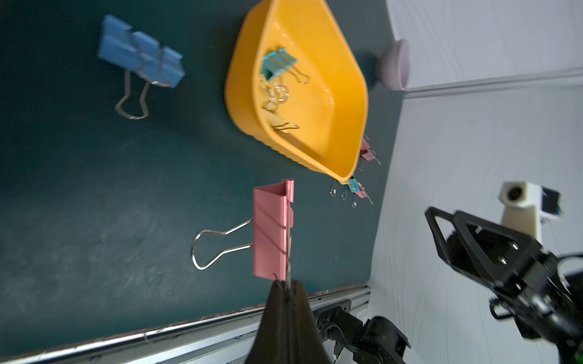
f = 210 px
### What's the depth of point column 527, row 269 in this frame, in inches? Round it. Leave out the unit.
9

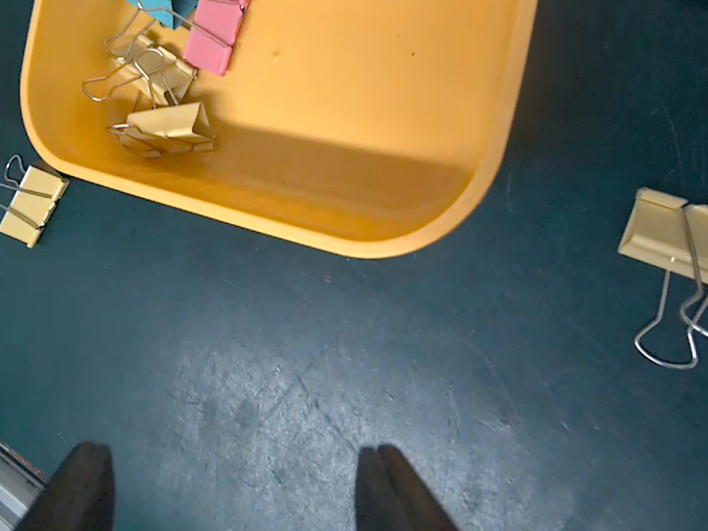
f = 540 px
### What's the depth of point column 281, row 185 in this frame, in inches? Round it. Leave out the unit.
11

